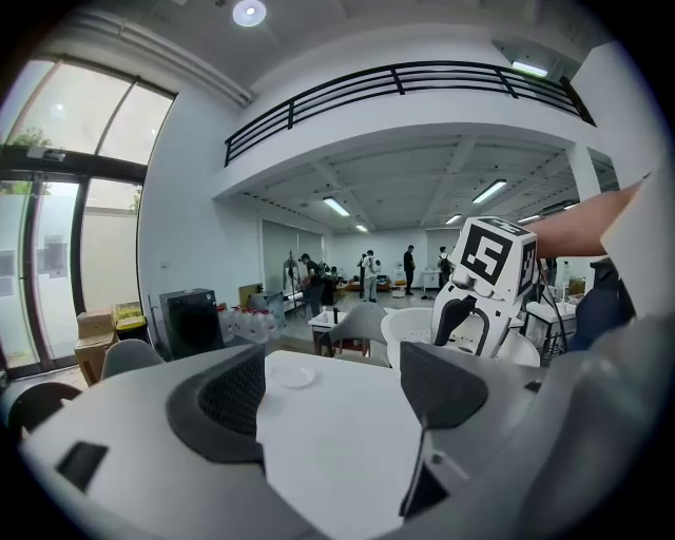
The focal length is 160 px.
Of the spot at (345, 336) and the spot at (237, 240), the camera is closer to the spot at (345, 336).
Relative to the camera, the spot at (427, 138) sits at a depth of 1.79 metres.
The photo places the spot at (355, 142) at a depth of 1.62 metres.
From the camera's viewpoint, the closer of the spot at (344, 249) and the spot at (324, 170) is the spot at (324, 170).
Measured in 3D, the distance from the spot at (316, 141) to the spot at (344, 249) is 5.61 metres.
